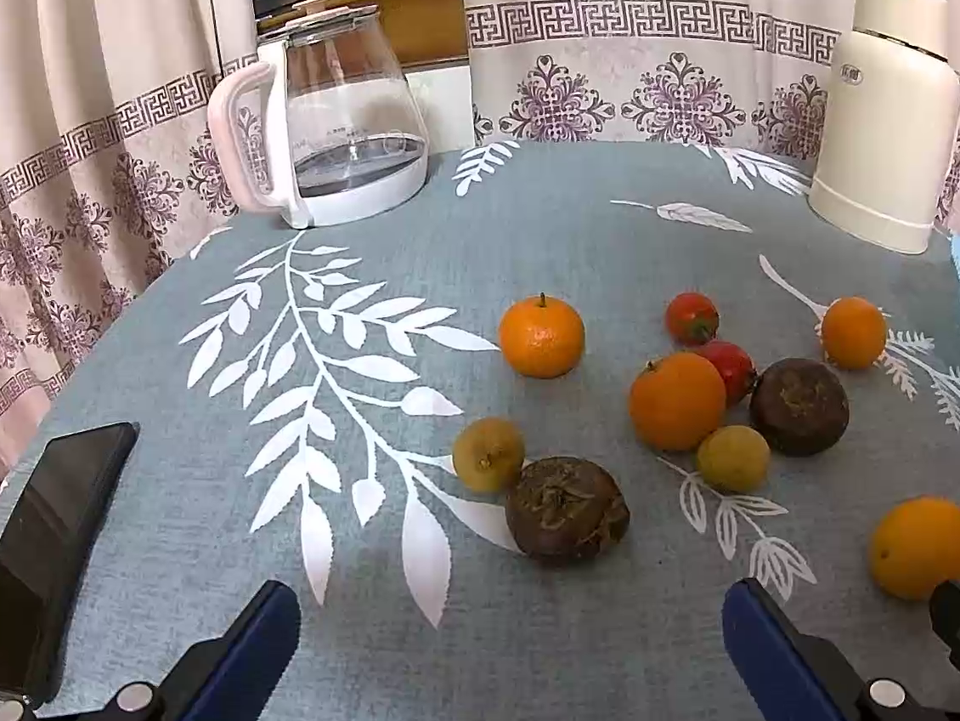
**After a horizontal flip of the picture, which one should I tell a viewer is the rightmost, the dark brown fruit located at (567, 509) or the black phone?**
the black phone

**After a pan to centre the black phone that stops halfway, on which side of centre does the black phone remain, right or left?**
left

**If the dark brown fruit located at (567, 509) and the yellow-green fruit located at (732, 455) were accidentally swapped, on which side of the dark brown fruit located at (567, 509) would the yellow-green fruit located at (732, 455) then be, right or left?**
left

